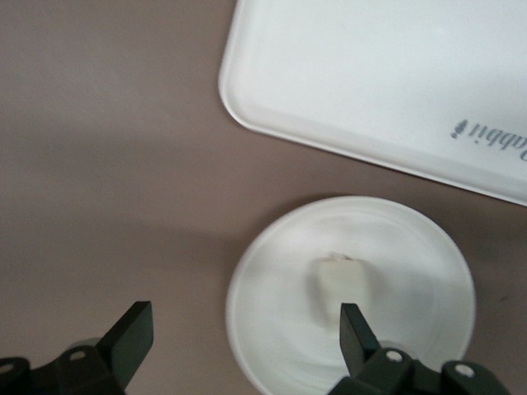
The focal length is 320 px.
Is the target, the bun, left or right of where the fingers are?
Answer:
Right
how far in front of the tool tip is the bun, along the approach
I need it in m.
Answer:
Approx. 0.11 metres
